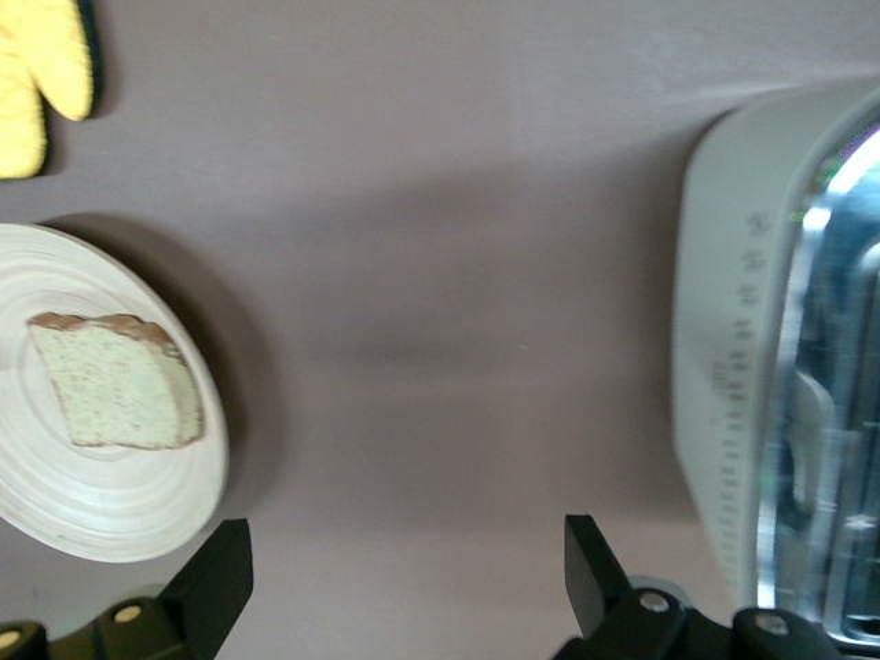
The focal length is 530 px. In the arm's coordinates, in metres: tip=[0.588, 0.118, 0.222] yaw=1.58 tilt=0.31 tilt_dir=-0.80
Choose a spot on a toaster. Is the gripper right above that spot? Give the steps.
Toaster: at (728, 385)
Spot straight below the gripper: (496, 317)
Error right in the image: about 0.109 m
Error up in the image: about 0.021 m (measured in the arm's xy plane; from this camera angle, the point appears below the landing spot)
Image right, in the arm's axes = (cos(yaw), sin(yaw)) = (cos(1.58), sin(1.58)) = (-0.009, 1.000)
Image up, in the arm's axes = (-sin(yaw), cos(yaw)) = (-1.000, -0.009)
Move = error right * image right + error up * image up = 0.109 * (-0.009, 1.000) + 0.021 * (-1.000, -0.009) = (-0.022, 0.109) m
Target = tip + move = (0.588, 0.118) + (-0.022, 0.109) = (0.566, 0.227) m
Length of the move = sqrt((-0.022)^2 + 0.109^2) = 0.111 m
Lined up (within 0.02 m)? 0.111 >= 0.02, so no
